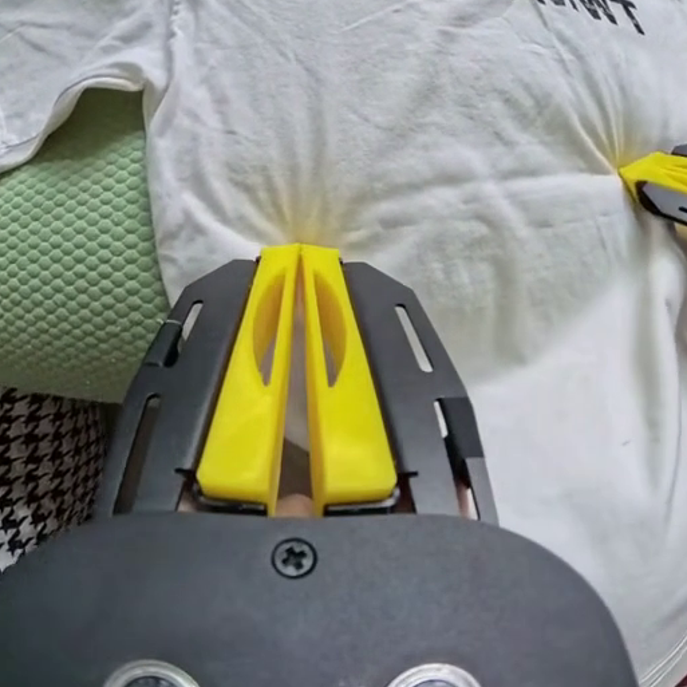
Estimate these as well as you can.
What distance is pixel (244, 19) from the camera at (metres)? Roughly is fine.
0.15 metres
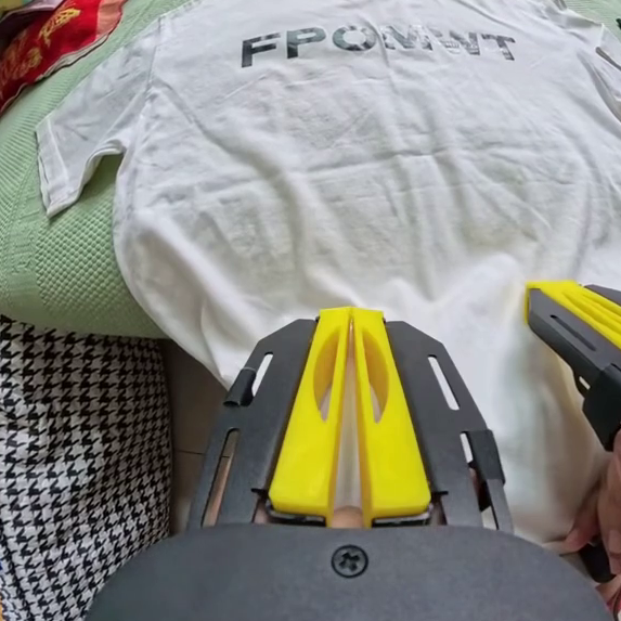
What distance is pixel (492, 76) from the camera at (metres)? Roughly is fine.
0.21 metres
